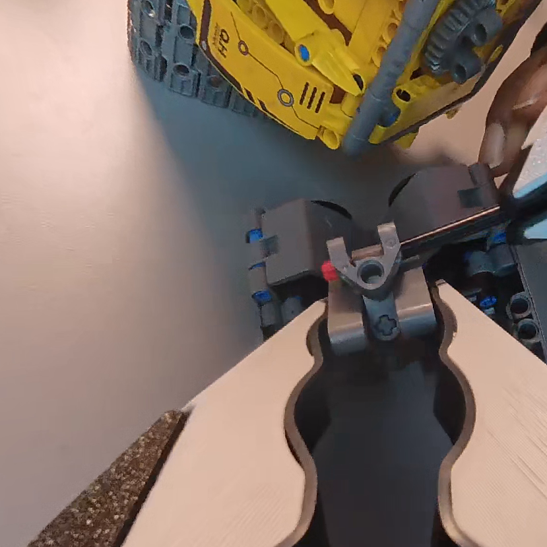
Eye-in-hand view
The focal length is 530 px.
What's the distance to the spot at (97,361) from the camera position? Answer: About 171 mm.
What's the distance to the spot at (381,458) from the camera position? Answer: About 172 mm.
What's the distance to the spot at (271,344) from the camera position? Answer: About 114 mm.
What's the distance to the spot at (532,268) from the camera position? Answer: About 243 mm.
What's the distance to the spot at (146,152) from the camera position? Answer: About 220 mm.
